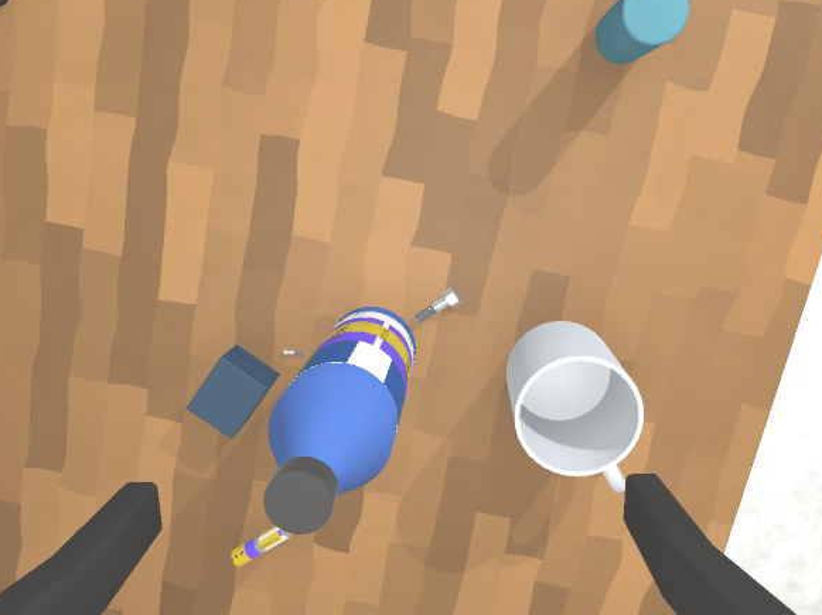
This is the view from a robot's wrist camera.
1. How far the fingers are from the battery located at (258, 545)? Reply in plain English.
Measured from the fingertips, the battery located at (258, 545) is 16 inches away.
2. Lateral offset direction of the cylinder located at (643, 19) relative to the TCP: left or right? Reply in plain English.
Relative to the end effector, the cylinder located at (643, 19) falls on the right.
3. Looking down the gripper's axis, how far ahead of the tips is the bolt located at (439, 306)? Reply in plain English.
Projected onto the approach axis, the distance from the fingertips to the bolt located at (439, 306) comes to 12 inches.
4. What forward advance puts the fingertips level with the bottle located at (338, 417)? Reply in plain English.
In the gripper's forward direction, the gap from the tips to the bottle located at (338, 417) measures 6 inches.
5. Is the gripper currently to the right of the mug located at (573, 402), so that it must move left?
no
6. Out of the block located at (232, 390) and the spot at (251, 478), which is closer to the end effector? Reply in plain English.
Of the block located at (232, 390) and the spot at (251, 478), the one the claw is nearest to is the block located at (232, 390).
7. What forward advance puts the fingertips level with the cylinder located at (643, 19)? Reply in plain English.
To be level with the cylinder located at (643, 19), the gripper must still advance 10 inches.
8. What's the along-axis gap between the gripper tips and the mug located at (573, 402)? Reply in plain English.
The gripper's remaining advance to be level with the mug located at (573, 402) is 12 inches.
